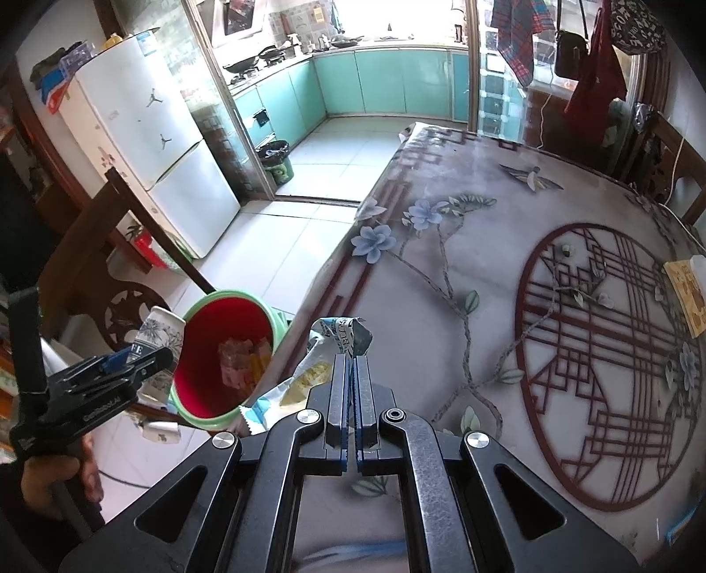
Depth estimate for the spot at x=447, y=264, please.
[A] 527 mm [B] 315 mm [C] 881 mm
[B]
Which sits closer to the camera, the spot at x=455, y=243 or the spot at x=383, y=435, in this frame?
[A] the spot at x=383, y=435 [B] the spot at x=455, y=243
[A]
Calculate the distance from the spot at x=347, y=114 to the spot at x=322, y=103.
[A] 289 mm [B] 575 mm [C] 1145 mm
[A]
